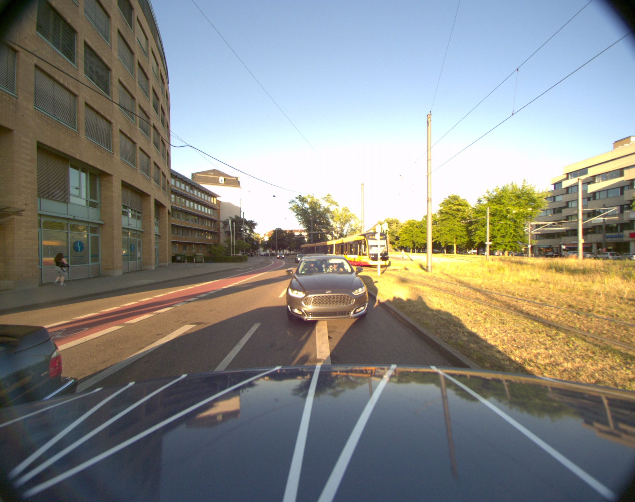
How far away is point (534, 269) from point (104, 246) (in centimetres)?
2959

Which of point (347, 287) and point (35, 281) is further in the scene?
point (35, 281)

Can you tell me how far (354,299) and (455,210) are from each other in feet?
205

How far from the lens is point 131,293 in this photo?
10.6 metres

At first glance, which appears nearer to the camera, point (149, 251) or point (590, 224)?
point (149, 251)

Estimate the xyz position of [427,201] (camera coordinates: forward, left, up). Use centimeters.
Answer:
(1577, -768, 367)

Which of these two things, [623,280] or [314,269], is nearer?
[314,269]

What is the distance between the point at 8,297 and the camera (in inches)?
340

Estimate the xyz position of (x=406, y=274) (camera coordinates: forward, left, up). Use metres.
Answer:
(16.05, -6.33, -1.51)

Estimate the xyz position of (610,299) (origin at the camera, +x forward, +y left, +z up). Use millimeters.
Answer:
(7671, -10048, -1565)

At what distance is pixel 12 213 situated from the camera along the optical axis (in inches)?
365

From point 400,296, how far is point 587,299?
6.33m

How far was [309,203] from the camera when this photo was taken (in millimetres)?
72292

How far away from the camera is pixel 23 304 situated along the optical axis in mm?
7827

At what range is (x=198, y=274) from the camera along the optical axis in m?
18.6

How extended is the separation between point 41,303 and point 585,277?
25036 millimetres

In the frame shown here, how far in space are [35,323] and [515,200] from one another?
6575 cm

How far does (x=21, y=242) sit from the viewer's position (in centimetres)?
969

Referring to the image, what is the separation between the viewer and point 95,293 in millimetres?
9987

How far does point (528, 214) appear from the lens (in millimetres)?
45160

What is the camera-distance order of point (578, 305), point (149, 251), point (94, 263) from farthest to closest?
point (149, 251)
point (94, 263)
point (578, 305)

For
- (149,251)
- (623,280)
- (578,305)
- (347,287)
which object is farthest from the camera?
(149,251)

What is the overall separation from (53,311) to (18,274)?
4.88m
